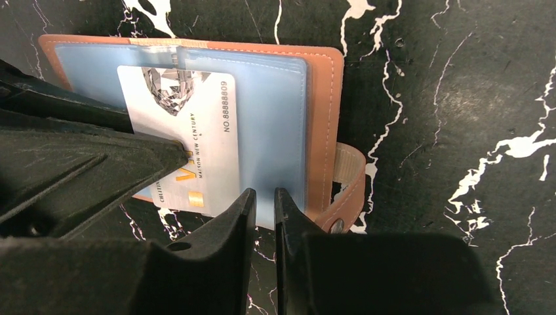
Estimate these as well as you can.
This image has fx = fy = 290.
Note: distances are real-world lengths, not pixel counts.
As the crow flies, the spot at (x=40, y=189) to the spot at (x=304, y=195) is 117 mm.
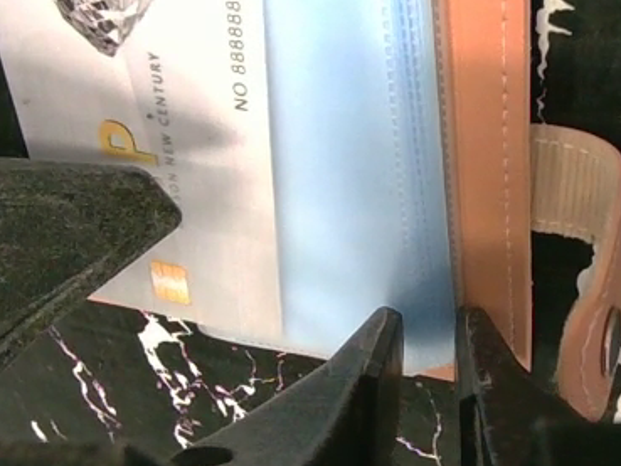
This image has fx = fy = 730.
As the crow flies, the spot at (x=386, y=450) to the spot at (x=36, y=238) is 62 mm.
